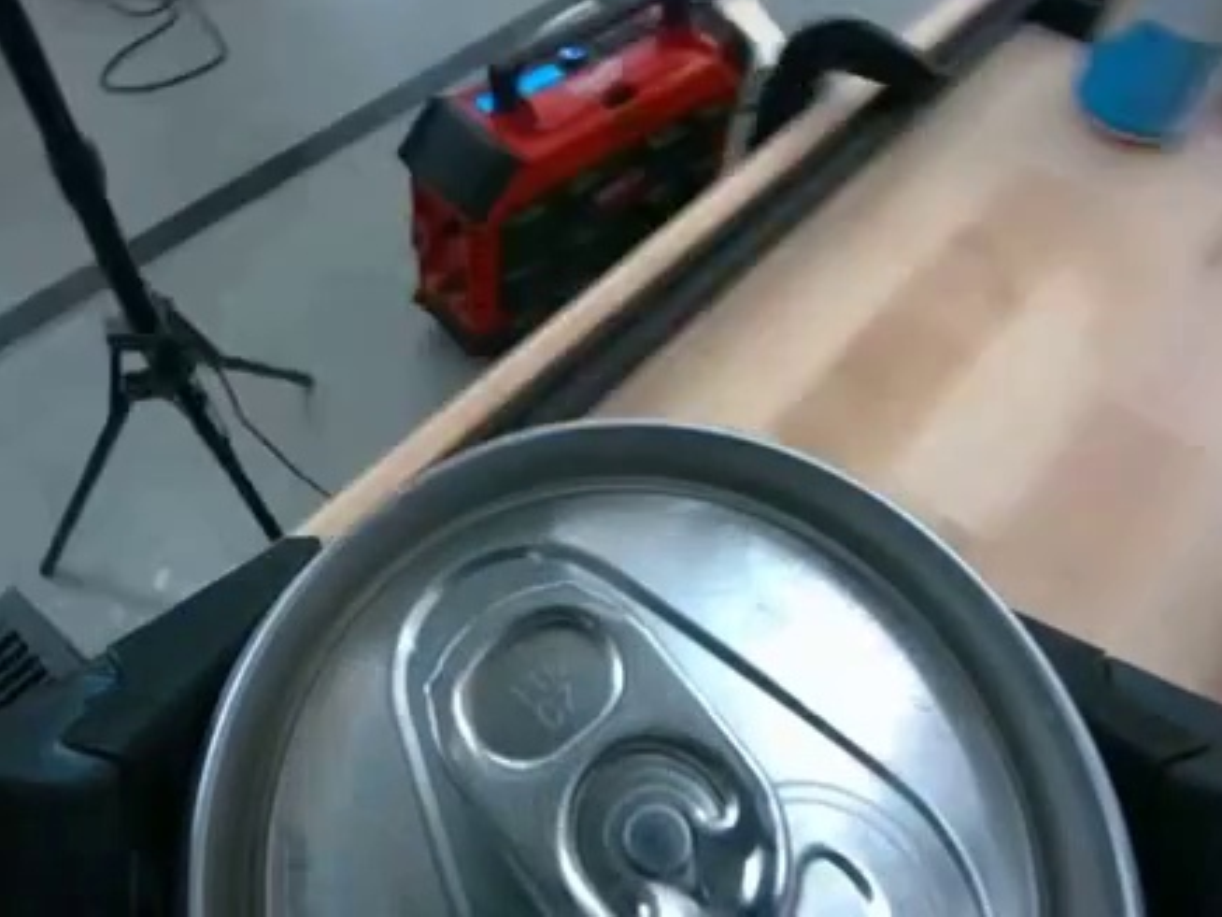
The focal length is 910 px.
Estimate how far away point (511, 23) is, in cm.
199.8
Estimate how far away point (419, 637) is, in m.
0.070
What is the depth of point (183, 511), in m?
1.262
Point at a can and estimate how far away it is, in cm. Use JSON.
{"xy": [640, 688], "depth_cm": 6.6}
